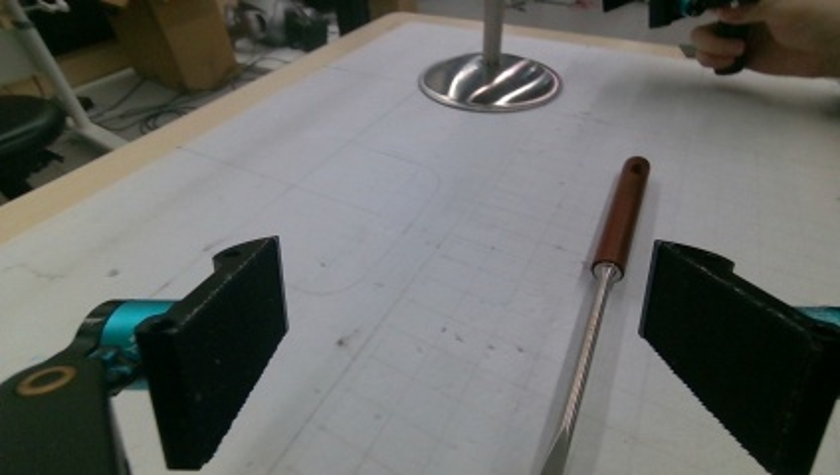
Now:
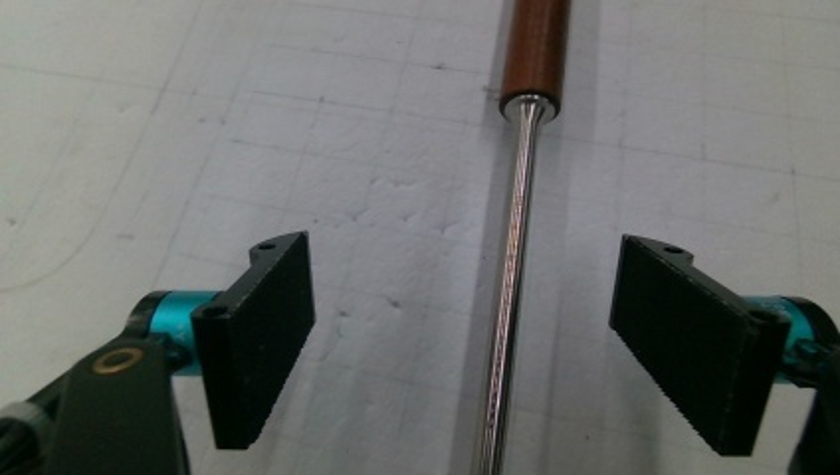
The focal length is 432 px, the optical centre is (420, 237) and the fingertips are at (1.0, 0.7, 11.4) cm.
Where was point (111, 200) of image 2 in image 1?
[374, 267]
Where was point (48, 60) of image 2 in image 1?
[354, 201]
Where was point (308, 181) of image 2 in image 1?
[480, 282]
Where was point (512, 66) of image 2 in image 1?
[601, 247]
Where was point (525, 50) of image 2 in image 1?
[610, 240]
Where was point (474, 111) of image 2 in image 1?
[575, 271]
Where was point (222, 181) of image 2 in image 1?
[434, 271]
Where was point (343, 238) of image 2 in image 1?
[496, 312]
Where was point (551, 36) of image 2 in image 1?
[624, 235]
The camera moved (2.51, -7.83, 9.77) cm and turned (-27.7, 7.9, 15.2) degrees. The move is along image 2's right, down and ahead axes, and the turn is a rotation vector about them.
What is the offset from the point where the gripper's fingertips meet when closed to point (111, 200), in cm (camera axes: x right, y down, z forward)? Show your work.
Same point in image 1: (374, 267)
Lens distortion: small
Corrected for the turn = (374, 267) rotated by (27.7, -7.9, -15.2) degrees = (286, 69)
Disparity in x = 286 - 111 = 175 px
Pixels from centre = 286 - 420 = -134 px
Depth = (focal length · move right - pixels from centre · move ahead) / disparity = (432 · 2.51 - (-134) · 9.77) / 175 = (1084.32 - (-1309.18)) / 175 = 2393.5 / 175 = 13.7 cm
Right of the camera = (x - centre x) · depth / focal length = (111 - 420) · 13.7 / 432 = -9.8 cm
Down from the camera = (y - centre y) · depth / focal length = (200 - 237) · 13.7 / 432 = -1.2 cm
Offset = (right, down, depth) - fingertips = (-9.8, -1.2, 13.7) - (1.0, 0.7, 11.4) = (-10.8, -1.9, 2.3) cm
If I closed now, would that point be between the fingertips? no
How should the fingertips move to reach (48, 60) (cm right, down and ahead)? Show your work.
Same point in image 1: (354, 201)
Lens distortion: small
Corrected for the turn = (354, 201) rotated by (27.7, -7.9, -15.2) degrees = (233, -7)
Disparity in x = 233 - 48 = 185 px
Pixels from centre = 233 - 420 = -187 px
Depth = (focal length · move right - pixels from centre · move ahead) / disparity = (432 · 2.51 - (-187) · 9.77) / 185 = (1084.32 - (-1826.99)) / 185 = 2911.31 / 185 = 15.7 cm
Right of the camera ≈ -13.7 cm
Down from the camera ≈ -6.5 cm
Offset = (right, down, depth) - fingertips = (-13.7, -6.5, 15.7) - (1.0, 0.7, 11.4) = (-14.7, -7.2, 4.3) cm
If I closed now, would that point be between the fingertips? no
